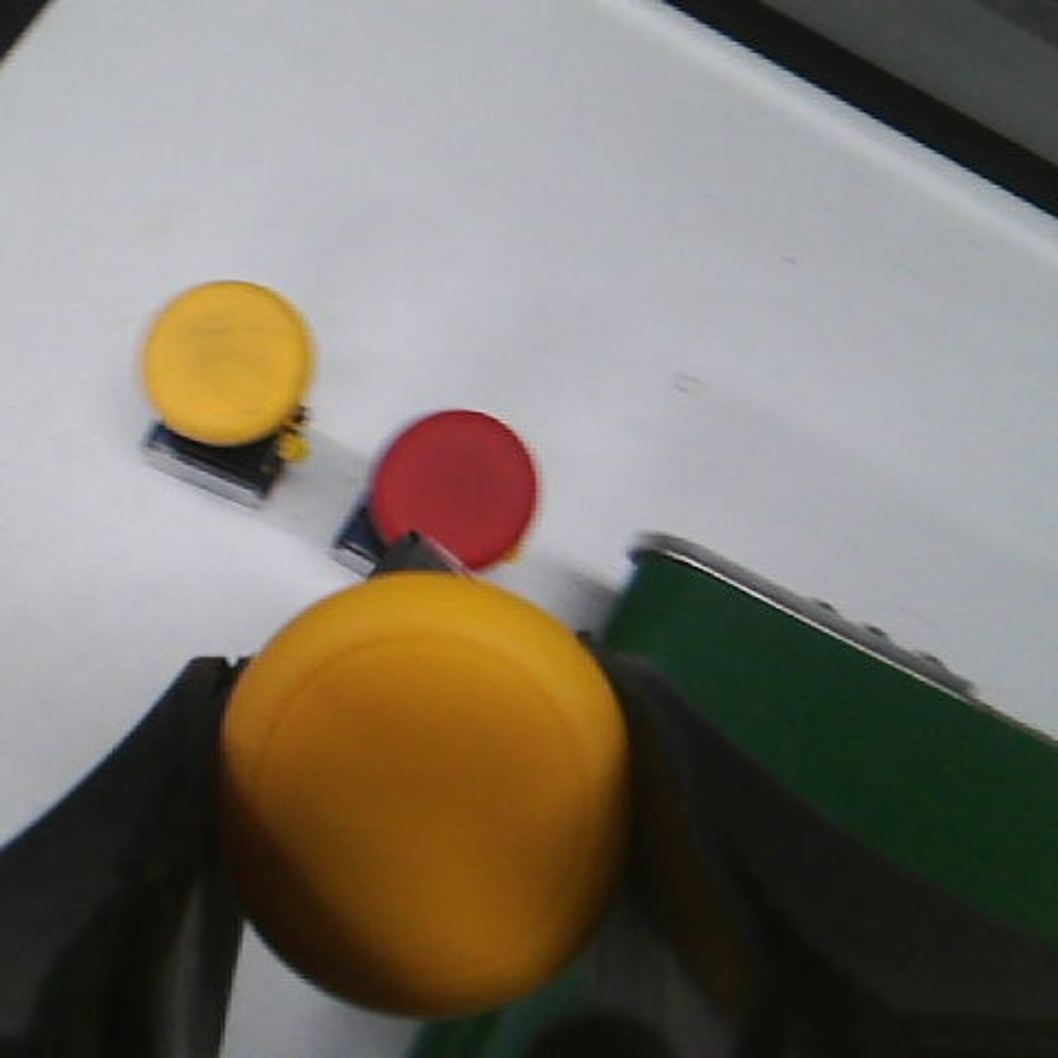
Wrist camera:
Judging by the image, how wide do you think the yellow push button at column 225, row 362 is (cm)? 3.6 centimetres.
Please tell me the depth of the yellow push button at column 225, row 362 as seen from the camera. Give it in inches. 9.3 inches.
